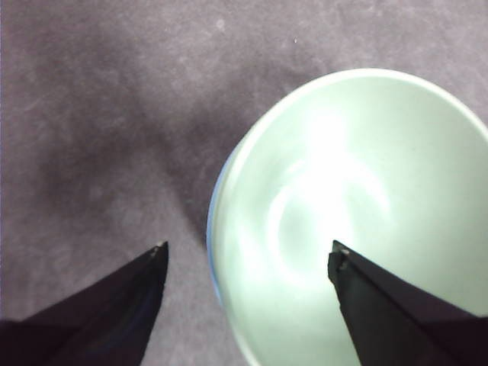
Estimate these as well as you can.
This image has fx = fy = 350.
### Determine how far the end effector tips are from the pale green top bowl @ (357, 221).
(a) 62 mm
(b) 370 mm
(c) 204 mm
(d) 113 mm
(d)

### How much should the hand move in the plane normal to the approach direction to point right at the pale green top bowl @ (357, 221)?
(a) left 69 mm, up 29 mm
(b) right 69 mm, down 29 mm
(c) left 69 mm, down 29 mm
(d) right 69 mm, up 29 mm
(b)

